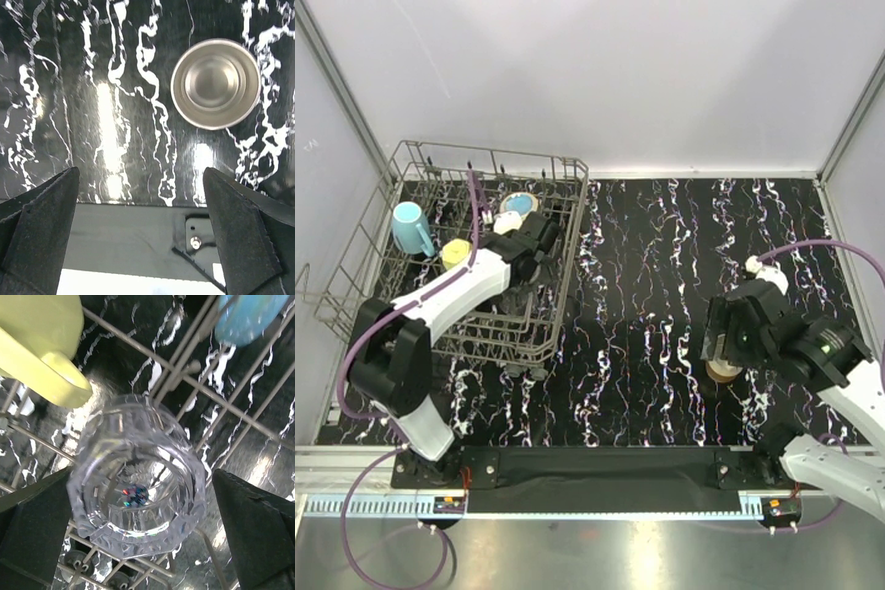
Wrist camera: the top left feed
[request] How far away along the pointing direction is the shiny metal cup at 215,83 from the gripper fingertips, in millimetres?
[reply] 165
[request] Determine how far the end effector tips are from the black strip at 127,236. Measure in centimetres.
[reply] 26.1
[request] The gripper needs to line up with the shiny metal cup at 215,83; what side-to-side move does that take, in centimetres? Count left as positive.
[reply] -8.7
